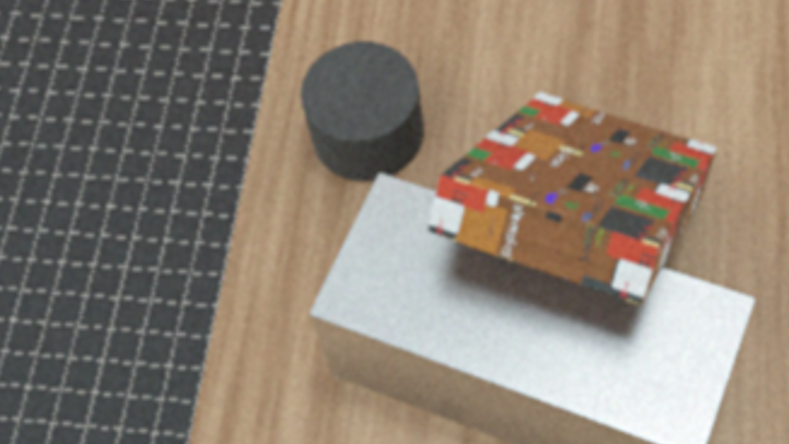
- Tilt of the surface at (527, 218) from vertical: 43°
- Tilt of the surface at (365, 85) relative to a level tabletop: 0°
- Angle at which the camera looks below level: 62°
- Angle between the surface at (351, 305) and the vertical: 90°
